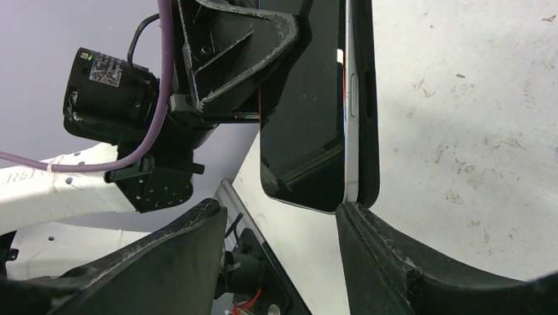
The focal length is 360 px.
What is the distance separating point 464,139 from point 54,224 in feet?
1.604

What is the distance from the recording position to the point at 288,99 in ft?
0.588

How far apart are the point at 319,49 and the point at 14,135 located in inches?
26.63

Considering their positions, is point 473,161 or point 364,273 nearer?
point 364,273

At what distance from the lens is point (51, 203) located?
0.349 meters

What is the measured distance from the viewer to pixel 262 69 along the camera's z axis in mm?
184

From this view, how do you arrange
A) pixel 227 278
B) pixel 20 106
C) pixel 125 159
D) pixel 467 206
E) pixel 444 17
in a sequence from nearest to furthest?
pixel 125 159 < pixel 467 206 < pixel 444 17 < pixel 227 278 < pixel 20 106

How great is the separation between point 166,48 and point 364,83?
5.12 inches

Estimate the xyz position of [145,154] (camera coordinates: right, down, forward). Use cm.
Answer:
(-11.8, -0.3, 31.7)

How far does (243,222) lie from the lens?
68.8 cm

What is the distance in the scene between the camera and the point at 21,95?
2.007 ft

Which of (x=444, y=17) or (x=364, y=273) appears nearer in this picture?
(x=364, y=273)

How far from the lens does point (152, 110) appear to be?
291 mm

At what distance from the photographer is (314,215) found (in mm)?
525

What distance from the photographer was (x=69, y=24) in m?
0.599

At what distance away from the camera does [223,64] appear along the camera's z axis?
0.677ft

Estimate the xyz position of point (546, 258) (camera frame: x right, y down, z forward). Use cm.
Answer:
(21.3, 8.0, 27.2)

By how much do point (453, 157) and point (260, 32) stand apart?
0.905 ft

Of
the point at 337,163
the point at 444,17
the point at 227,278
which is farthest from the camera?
the point at 227,278

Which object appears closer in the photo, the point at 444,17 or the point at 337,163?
the point at 337,163

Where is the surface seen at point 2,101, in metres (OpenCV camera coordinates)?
(-0.468, -0.095, 0.604)

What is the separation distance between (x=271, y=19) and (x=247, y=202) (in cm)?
55.6

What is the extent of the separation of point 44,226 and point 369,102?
0.442 meters
